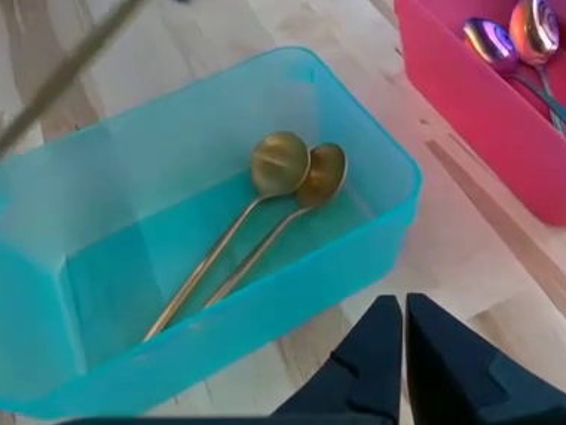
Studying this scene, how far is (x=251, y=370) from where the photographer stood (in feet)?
0.777

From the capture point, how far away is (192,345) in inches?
7.84

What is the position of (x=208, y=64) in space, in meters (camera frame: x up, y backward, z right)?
(0.112, -0.384, -0.054)

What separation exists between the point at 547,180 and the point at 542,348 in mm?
84

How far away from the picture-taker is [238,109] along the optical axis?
28.3 centimetres

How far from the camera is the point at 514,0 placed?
1.124ft

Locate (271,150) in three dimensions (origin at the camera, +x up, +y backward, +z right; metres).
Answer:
(0.036, -0.295, -0.006)

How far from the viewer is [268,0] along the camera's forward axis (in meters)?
0.423

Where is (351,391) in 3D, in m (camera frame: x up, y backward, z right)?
(-0.023, -0.062, 0.009)

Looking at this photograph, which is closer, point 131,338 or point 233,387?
point 233,387

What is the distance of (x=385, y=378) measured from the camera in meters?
0.065

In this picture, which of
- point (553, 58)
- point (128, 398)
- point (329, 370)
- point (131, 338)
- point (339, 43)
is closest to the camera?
point (329, 370)

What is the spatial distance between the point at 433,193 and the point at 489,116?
0.177ft

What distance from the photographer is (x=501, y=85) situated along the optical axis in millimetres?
230

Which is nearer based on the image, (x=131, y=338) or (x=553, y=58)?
(x=131, y=338)

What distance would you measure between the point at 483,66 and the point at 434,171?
0.071m

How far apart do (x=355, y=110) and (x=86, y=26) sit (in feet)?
0.989

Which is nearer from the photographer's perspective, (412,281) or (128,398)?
(128,398)

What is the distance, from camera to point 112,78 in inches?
15.39

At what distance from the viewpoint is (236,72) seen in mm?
270

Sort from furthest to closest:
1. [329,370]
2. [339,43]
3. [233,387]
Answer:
[339,43] > [233,387] > [329,370]

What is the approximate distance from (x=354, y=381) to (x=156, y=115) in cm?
22.6

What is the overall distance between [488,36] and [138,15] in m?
0.289
